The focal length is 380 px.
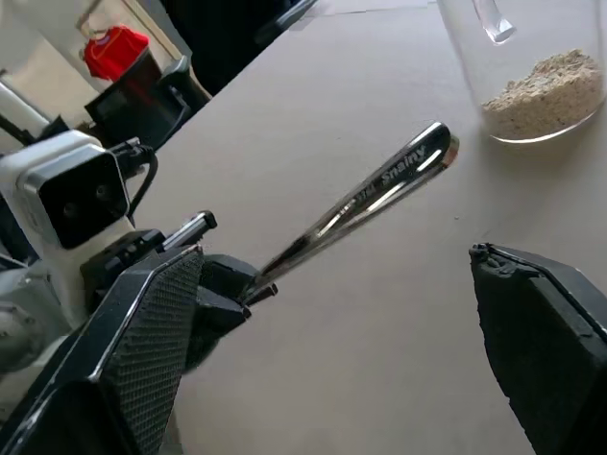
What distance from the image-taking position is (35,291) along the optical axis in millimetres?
220

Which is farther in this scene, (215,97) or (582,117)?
(215,97)

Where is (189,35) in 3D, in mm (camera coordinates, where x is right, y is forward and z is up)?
(-287, 951, 487)

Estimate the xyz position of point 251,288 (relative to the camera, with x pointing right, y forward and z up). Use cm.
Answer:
(-2.3, 16.8, -2.7)

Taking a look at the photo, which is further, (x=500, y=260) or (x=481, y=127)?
(x=481, y=127)

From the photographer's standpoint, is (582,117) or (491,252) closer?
(491,252)

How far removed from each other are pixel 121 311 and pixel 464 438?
0.391 ft

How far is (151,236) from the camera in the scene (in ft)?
0.661

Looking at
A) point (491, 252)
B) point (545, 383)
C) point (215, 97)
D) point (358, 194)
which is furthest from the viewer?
point (215, 97)

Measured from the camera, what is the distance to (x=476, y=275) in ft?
0.307

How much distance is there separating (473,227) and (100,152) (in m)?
0.186

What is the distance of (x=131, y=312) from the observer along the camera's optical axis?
0.209ft

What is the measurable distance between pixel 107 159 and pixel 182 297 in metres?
0.124

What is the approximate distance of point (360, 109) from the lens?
12.55 inches

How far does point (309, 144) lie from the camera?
0.333 meters

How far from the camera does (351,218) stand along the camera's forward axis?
0.134 m

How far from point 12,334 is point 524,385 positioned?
0.260 metres

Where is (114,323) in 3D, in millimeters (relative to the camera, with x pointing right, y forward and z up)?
(-31, 62, -16)

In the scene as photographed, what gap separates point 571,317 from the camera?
0.064 m

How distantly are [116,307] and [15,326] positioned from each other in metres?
0.210

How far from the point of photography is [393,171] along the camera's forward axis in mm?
121

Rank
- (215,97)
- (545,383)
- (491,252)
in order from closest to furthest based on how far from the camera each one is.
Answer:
(545,383), (491,252), (215,97)
